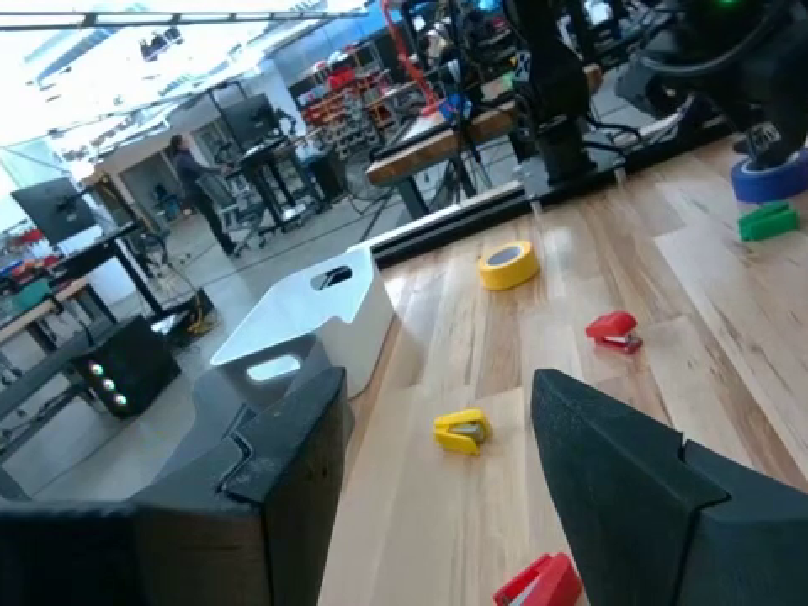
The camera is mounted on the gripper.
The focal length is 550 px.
- Placing cropped thumbnails of the yellow roll seen at (505, 266) and the blue tape roll seen at (775, 184) side by side in their original left-to-right order, which would be at the left end, the yellow roll seen at (505, 266) or the blue tape roll seen at (775, 184)?
- the yellow roll
- Counting pixel columns from the left edge, does the blue tape roll seen at (775, 184) come after the middle column?
- yes
